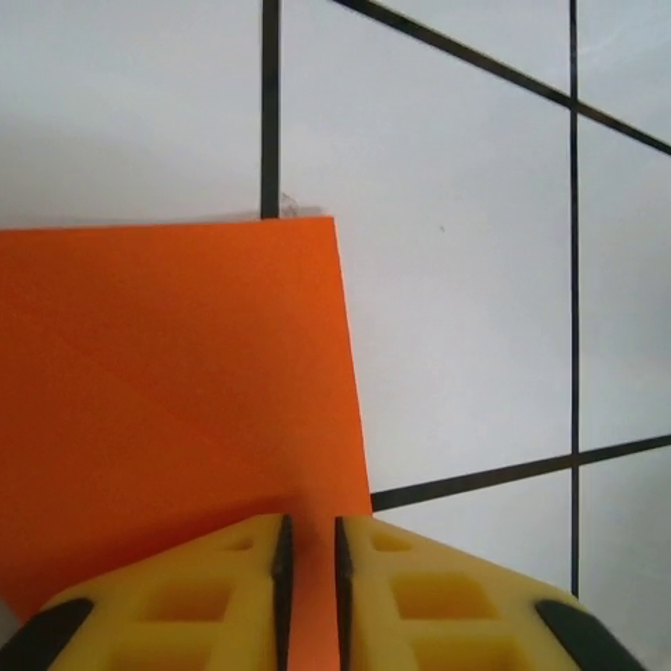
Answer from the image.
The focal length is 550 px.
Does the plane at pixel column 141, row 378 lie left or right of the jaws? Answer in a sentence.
In this image, the plane at pixel column 141, row 378 sits on the gripper's left.

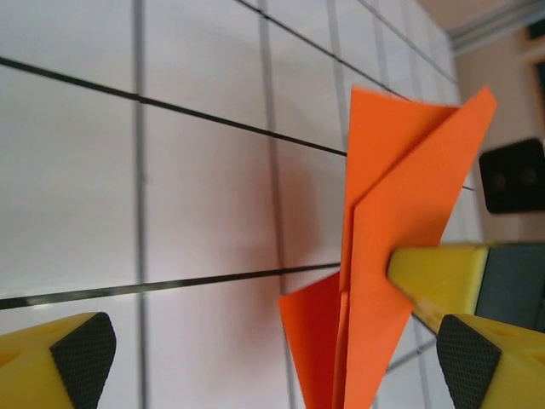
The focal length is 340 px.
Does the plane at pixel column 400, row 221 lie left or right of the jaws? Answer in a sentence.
In this image, the plane at pixel column 400, row 221 sits on the gripper's right.

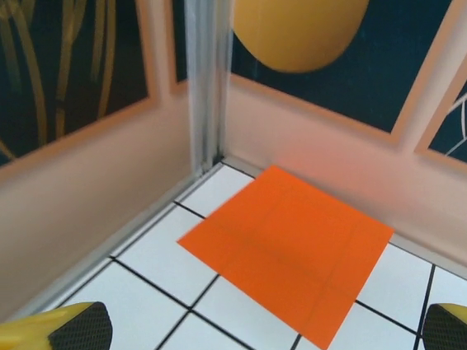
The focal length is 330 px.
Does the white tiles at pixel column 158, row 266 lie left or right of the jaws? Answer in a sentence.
In this image, the white tiles at pixel column 158, row 266 sit on the gripper's left.

